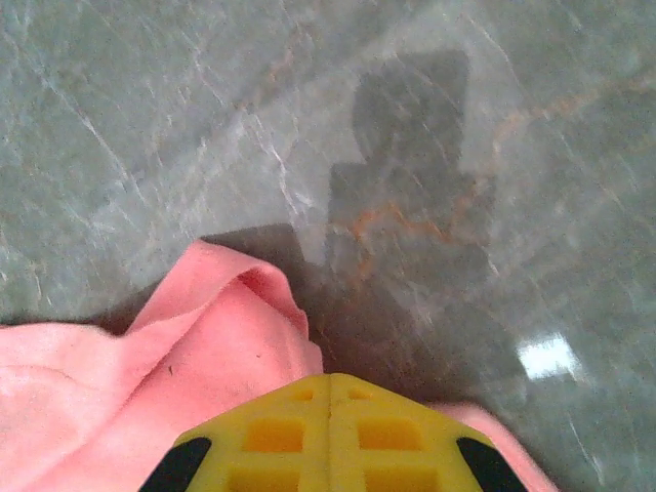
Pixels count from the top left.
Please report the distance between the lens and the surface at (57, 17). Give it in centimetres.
That's 12.0cm.

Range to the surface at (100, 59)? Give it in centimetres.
It's roughly 12.1cm from the lens.

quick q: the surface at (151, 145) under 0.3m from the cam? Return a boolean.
true

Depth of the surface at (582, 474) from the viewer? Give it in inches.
Maybe 5.5in.

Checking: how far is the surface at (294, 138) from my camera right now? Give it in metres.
It's about 0.119m away.

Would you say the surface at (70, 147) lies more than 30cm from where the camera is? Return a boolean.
false

